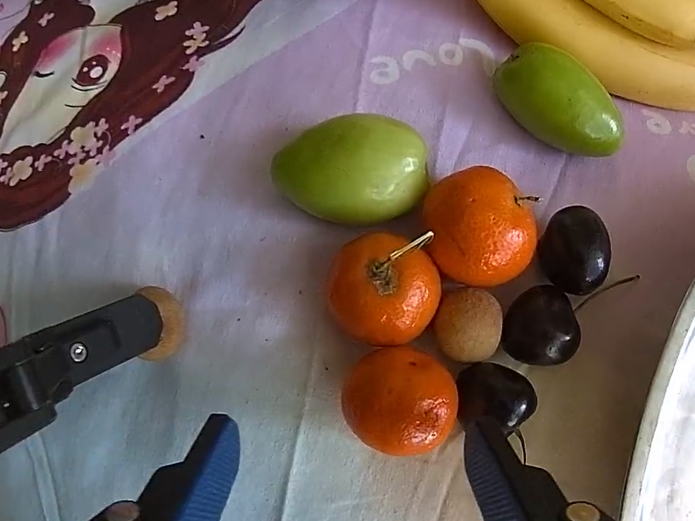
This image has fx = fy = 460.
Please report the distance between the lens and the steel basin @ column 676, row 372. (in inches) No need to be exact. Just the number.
5
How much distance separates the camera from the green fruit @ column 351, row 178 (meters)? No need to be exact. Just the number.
0.14
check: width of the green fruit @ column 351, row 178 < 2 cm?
No.
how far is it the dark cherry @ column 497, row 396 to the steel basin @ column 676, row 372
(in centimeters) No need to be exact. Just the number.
6
